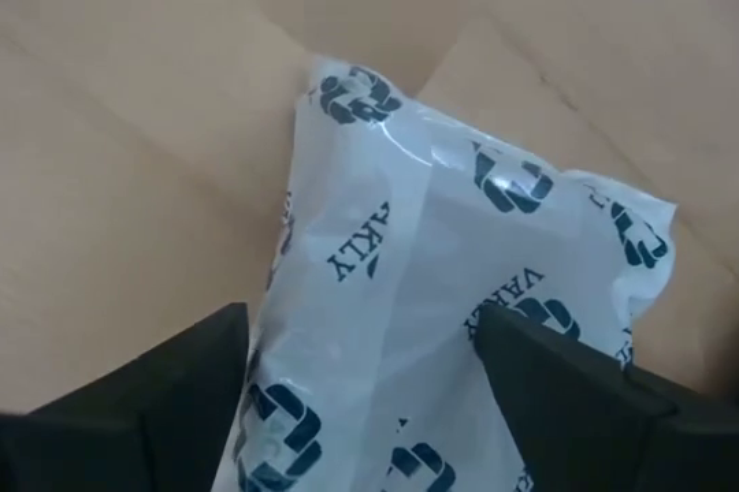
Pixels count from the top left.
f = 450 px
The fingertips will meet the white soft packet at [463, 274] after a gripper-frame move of 1.9 cm right, 1.6 cm up and 0.8 cm back.
